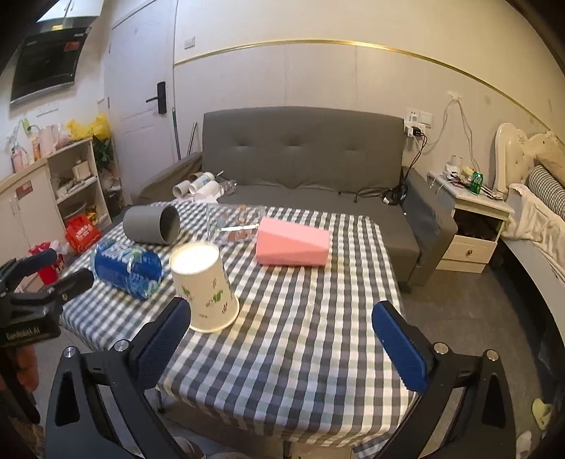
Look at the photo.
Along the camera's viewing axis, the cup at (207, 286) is 19.3 centimetres out.
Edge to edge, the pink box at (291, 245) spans 6.0 centimetres.
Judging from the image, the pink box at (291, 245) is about 9.6 centimetres long.
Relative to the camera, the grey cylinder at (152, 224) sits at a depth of 32.0 centimetres.
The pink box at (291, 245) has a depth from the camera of 28.3 centimetres.
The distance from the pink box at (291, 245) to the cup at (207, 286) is 12.7 centimetres.
